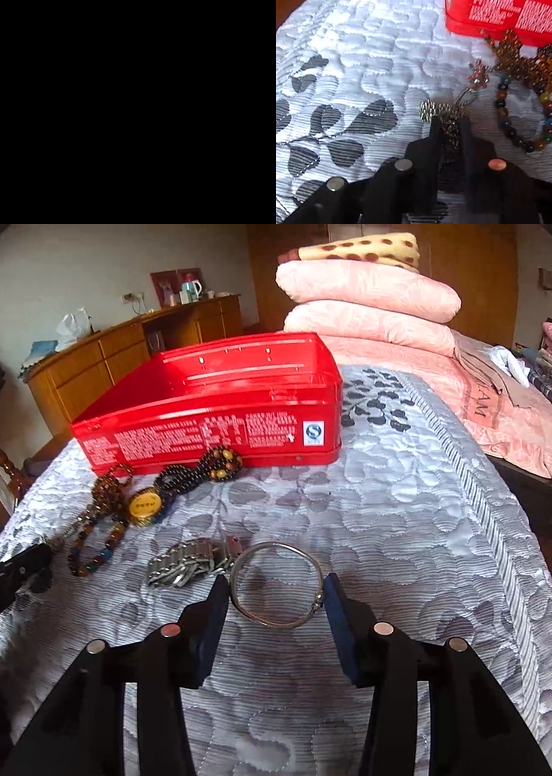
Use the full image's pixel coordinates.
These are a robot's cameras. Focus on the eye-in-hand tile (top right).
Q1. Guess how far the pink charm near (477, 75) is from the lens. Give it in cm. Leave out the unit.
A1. 15.9

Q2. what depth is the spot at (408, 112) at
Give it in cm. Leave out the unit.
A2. 14.1

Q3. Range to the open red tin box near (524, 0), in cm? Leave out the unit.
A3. 14.5

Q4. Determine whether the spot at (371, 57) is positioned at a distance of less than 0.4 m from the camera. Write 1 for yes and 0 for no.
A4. 1

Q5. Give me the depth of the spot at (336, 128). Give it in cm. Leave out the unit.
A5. 13.1

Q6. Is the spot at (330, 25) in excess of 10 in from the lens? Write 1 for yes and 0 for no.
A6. 0

